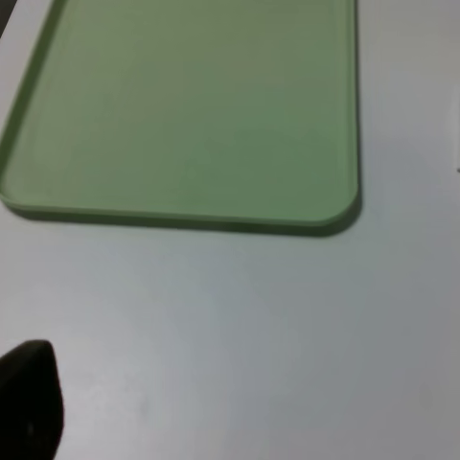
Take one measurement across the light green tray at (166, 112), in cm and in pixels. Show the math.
Physical size ~ 26.5 cm
Edge pixels: (10, 116), (356, 116)
Size in pixels = 356 - 10 = 346 px
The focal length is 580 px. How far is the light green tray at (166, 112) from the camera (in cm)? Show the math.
Distance from the camera = focal length * physical size / size in pixels = 580 * 26.5 / 346 = 44.4 cm
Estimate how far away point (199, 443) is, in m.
0.329
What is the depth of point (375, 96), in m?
0.469
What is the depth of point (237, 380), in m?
0.348
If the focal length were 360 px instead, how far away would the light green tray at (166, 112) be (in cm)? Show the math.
Distance from the camera = focal length * physical size / size in pixels = 360 * 26.5 / 346 = 27.6 cm
